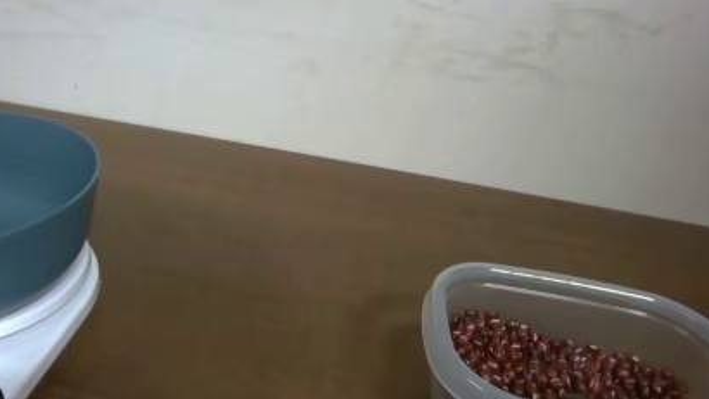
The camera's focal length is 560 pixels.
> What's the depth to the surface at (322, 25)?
About 57.2 centimeters.
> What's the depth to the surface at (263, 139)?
About 63.0 centimeters.
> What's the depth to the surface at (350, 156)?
About 63.3 centimeters.
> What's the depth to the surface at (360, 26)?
About 57.2 centimeters.
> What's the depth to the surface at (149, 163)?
About 54.9 centimeters.
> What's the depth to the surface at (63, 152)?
About 34.0 centimeters.
